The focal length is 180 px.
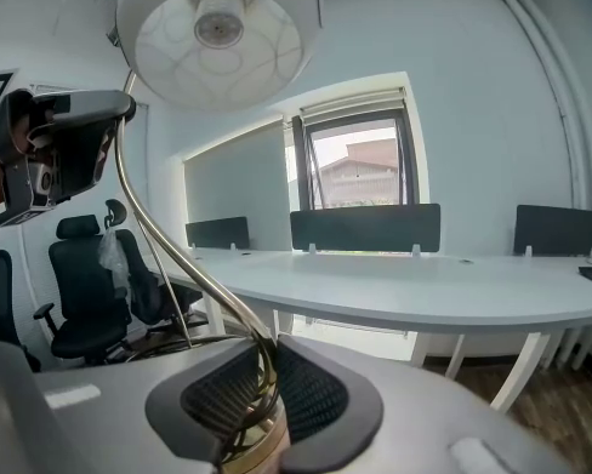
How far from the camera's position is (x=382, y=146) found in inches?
45.63

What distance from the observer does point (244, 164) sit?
55.43 inches

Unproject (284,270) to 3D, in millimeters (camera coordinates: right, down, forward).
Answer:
(-47, 142, 755)

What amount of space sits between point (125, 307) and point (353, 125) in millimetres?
2025

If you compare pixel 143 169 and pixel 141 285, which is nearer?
pixel 141 285

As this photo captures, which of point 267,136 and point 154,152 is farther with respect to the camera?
point 154,152

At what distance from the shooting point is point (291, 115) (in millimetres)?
1267

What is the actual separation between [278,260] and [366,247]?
0.46 metres

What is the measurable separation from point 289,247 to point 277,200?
358mm

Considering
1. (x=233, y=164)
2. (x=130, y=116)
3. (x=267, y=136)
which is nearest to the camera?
(x=130, y=116)

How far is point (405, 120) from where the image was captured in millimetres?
1003

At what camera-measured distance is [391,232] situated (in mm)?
866

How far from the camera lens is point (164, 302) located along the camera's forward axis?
98.7 centimetres

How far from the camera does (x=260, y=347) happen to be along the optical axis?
0.302 feet

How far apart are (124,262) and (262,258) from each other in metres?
0.90

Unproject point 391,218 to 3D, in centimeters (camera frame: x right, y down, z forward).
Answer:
(46.6, -9.2, 85.6)

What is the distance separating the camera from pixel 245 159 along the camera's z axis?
139.6 cm

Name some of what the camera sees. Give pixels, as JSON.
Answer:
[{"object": "shade", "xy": [216, 27]}]
